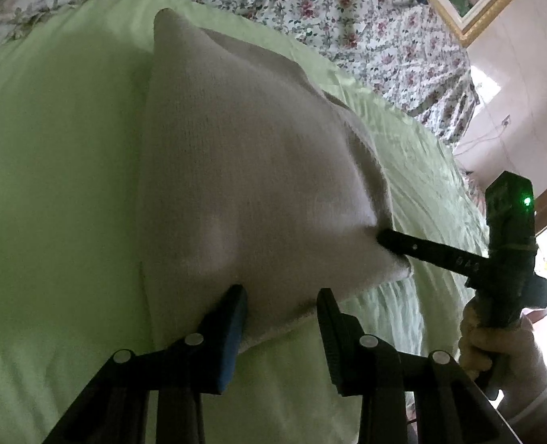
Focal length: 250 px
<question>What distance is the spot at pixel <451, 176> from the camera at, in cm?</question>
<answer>65.6 centimetres</answer>
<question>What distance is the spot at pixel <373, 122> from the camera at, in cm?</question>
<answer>49.5 centimetres</answer>
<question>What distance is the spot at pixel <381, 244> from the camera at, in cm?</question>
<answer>21.5 centimetres</answer>
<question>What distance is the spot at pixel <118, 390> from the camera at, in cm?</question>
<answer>5.2 centimetres</answer>
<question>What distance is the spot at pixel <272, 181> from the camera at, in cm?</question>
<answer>13.8 centimetres</answer>
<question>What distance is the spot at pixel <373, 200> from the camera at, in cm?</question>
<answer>22.1 centimetres</answer>
